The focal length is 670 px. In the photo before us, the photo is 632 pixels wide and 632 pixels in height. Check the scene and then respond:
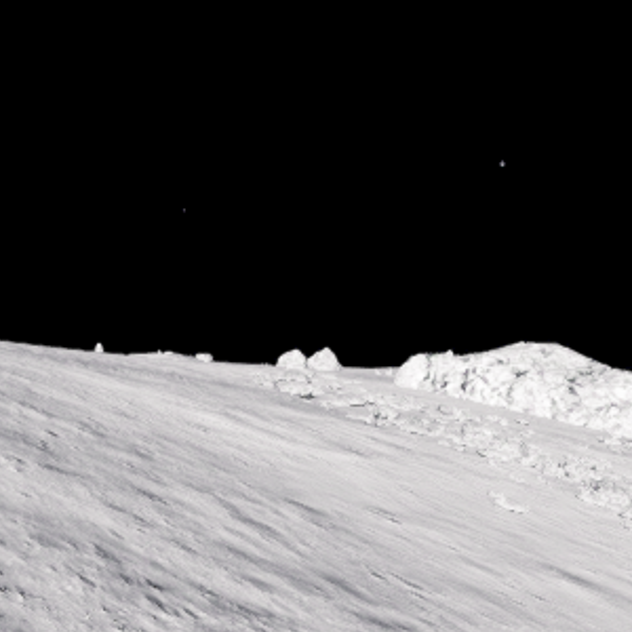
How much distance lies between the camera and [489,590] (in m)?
14.5

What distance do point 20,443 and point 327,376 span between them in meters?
31.7

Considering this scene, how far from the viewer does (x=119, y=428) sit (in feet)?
57.8

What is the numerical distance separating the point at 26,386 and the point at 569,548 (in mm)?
15993

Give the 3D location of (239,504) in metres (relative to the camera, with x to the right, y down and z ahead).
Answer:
(-1.71, 3.93, 14.10)

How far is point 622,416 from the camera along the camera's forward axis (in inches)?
1574

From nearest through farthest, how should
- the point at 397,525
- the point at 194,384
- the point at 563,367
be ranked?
the point at 397,525 < the point at 194,384 < the point at 563,367

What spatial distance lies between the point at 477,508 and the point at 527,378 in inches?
894

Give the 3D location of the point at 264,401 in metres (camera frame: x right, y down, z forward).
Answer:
(-2.59, 3.93, 30.92)

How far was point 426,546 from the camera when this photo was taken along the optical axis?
16.0 m

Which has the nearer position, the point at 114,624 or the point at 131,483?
the point at 114,624

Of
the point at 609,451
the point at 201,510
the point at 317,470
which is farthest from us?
the point at 609,451

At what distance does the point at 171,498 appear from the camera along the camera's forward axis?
12857 millimetres

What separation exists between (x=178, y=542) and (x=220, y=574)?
3.28 ft

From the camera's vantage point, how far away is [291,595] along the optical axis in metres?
10.2

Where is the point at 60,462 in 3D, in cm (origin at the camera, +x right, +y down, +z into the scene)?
(-495, 286, 1236)

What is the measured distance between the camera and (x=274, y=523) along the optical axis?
1371 centimetres

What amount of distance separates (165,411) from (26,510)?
13.4 m

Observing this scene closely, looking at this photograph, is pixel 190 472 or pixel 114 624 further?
pixel 190 472

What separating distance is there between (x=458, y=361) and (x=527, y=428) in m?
8.76

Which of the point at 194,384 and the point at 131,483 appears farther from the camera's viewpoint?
the point at 194,384

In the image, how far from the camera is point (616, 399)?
40717 millimetres

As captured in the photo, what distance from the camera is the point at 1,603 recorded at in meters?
6.36
